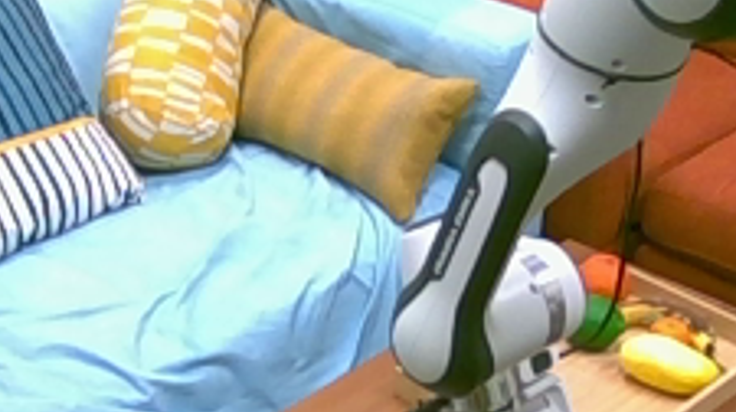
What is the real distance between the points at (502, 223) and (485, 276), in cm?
4.6
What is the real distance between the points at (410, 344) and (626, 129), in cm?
24.2
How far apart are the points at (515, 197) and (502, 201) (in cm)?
1.2
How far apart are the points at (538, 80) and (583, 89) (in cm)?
3.8
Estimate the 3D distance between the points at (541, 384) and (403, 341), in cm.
22.3
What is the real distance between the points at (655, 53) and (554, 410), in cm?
44.3
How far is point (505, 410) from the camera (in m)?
1.205
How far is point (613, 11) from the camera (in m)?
0.882
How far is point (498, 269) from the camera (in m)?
0.995
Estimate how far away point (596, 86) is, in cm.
92.0
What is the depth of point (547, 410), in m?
1.258
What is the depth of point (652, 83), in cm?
92.0
